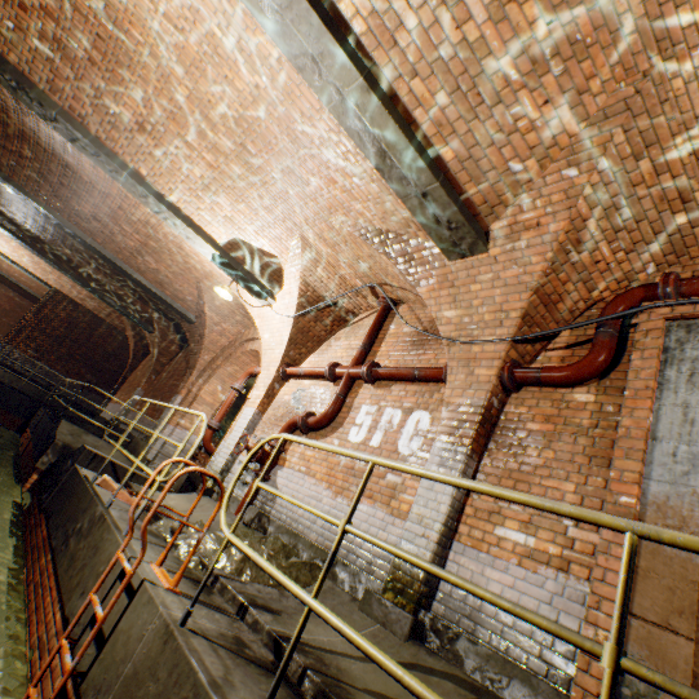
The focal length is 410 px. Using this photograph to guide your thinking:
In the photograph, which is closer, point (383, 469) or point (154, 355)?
point (383, 469)

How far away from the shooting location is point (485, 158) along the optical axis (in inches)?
160

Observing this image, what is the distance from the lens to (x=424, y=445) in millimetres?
5181

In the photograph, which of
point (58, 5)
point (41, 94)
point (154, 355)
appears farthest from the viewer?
point (154, 355)

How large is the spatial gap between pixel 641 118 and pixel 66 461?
355 inches

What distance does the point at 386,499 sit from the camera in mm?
5080

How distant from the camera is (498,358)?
15.5 ft

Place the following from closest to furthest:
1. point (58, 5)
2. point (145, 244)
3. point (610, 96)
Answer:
point (610, 96) < point (58, 5) < point (145, 244)

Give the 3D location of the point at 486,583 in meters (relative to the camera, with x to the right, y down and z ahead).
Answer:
(1.20, 2.05, 3.79)

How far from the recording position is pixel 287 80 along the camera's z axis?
13.9ft

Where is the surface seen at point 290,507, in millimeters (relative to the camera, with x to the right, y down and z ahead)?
(-880, 2297, 6195)

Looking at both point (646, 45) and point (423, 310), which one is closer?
point (646, 45)

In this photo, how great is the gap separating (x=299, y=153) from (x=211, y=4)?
1772 mm

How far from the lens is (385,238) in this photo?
581 cm

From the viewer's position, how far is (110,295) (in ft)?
50.1

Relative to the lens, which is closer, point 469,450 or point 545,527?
point 545,527

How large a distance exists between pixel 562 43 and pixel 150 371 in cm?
1663

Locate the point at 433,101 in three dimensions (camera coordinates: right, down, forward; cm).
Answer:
(78, -232, 375)

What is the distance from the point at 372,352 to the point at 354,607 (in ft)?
12.8

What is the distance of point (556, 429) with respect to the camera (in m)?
4.17

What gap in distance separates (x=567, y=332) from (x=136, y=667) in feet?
15.8

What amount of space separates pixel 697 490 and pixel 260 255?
6929mm

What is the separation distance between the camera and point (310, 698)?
2654 millimetres
